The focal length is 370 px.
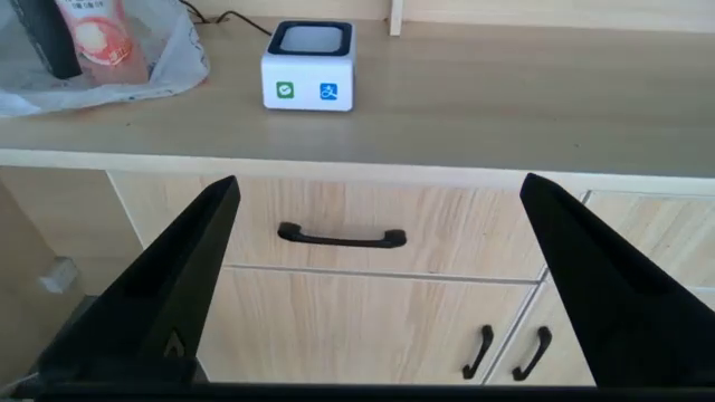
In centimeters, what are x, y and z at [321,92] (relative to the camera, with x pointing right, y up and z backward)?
(-3.5, 11.2, -37.0)

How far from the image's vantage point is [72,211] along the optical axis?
1.067 m

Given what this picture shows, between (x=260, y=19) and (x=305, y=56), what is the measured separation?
345 mm

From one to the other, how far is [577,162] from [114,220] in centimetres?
118.1

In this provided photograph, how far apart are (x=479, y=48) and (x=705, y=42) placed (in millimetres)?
430

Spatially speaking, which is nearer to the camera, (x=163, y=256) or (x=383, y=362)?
(x=163, y=256)

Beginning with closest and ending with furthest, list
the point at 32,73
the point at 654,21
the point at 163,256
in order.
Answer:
the point at 163,256 → the point at 32,73 → the point at 654,21

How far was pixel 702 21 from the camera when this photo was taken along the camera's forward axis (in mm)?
693

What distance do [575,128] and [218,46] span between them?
1.577 feet

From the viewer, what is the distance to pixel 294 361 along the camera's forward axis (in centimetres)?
57.3

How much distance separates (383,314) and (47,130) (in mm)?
416

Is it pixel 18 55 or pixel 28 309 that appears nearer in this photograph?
pixel 18 55

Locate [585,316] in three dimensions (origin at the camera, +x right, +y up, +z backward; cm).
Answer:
(5.7, -2.8, -9.0)

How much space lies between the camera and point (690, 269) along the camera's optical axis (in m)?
0.414

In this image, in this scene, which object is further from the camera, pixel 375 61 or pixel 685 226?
pixel 375 61

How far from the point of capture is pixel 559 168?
1.076 feet

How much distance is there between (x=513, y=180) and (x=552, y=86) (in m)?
0.225

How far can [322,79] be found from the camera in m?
0.364

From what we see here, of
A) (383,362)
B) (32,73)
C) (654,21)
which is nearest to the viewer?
(32,73)

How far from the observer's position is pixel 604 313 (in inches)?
3.26

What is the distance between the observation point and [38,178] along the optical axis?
3.202ft

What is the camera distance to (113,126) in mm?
356

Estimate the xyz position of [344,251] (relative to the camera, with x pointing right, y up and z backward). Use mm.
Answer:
(-11, -54, -393)
